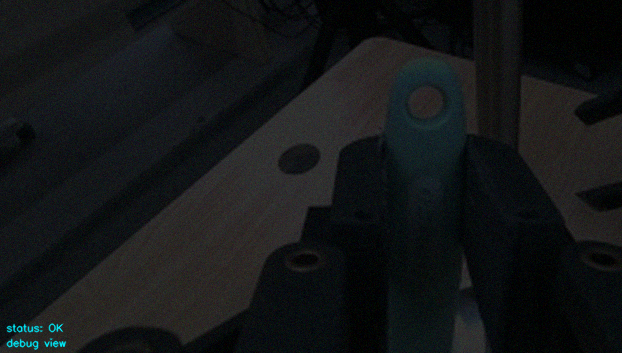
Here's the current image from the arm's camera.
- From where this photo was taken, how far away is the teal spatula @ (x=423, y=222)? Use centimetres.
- 11.1 centimeters
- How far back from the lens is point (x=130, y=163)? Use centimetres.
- 162.7 centimeters
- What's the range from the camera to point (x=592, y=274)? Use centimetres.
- 6.4 centimeters
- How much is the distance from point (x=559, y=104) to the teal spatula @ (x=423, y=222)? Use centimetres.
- 51.4 centimeters
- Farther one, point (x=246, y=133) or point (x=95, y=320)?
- point (x=246, y=133)
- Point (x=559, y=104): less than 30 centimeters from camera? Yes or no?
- no
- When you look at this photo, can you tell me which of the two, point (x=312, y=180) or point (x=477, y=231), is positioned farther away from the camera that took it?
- point (x=312, y=180)
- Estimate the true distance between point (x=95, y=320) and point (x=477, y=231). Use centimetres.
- 49.1 centimeters
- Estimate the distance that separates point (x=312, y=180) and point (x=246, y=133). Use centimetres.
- 107.5 centimeters
